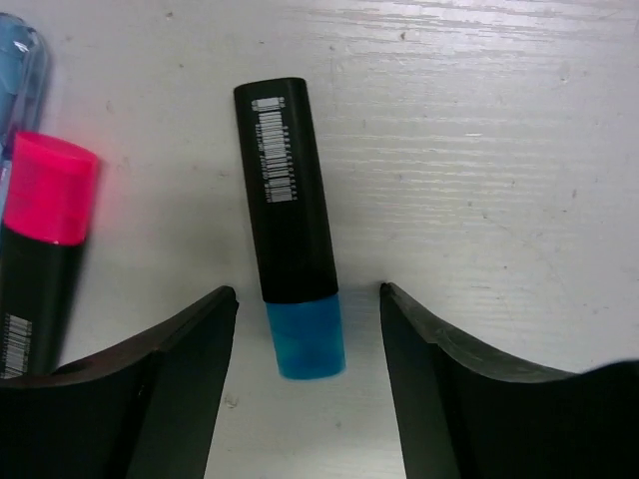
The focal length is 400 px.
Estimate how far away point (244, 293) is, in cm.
15.5
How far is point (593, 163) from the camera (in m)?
0.137
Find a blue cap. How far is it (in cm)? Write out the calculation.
Position in the image: (305, 328)
Edges: (274, 343), (341, 334)
Span in the image = √((341 − 274)² + (343 − 334)²) = 68 px
Actual span ≈ 2.5 cm
Distance = focal length × actual span ÷ span in the image = 400 × 2.5 ÷ 68 = 14.7 cm
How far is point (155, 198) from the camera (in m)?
0.145
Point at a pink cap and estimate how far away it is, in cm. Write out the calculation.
Position in the image: (54, 172)
Edges: (43, 241), (59, 140)
Span in the image = √((59 − 43)² + (241 − 140)²) = 102 px
Actual span ≈ 3.5 cm
Distance = focal length × actual span ÷ span in the image = 400 × 3.5 ÷ 102 = 13.7 cm
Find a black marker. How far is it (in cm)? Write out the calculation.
Position in the image: (283, 175)
Edges: (268, 80), (312, 377)
Span in the image = √((312 − 268)² + (377 − 80)²) = 300 px
Actual span ≈ 10.5 cm
Distance = focal length × actual span ÷ span in the image = 400 × 10.5 ÷ 300 = 14.0 cm
